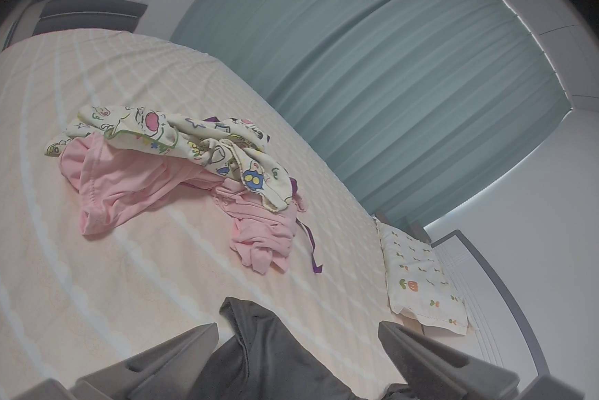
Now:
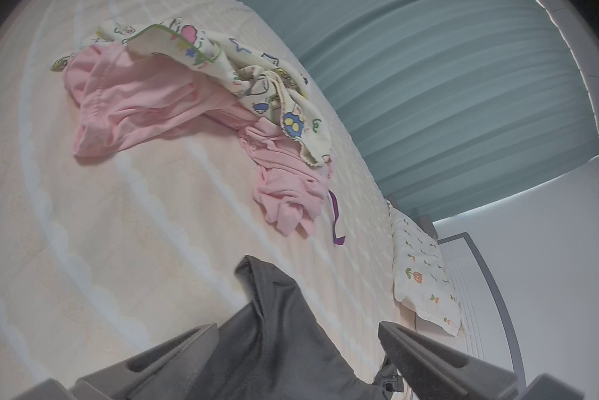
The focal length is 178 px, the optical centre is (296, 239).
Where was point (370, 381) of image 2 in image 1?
[375, 398]
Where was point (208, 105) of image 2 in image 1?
[180, 178]
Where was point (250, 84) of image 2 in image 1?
[209, 154]
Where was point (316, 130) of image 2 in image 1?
[276, 177]
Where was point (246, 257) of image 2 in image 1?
[226, 298]
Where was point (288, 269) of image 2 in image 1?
[267, 303]
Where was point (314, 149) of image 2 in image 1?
[277, 195]
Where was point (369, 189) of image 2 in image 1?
[351, 210]
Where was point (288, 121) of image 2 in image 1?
[248, 177]
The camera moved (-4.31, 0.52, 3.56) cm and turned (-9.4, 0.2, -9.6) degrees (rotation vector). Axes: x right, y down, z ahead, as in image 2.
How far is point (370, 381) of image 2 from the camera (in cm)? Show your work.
Same point in image 1: (375, 398)
Lens distortion: too large to triangulate
Estimated depth ~ 30.0 cm
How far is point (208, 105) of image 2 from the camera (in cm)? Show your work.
Same point in image 1: (180, 178)
Lens distortion: too large to triangulate
Estimated depth ~ 15.2 cm
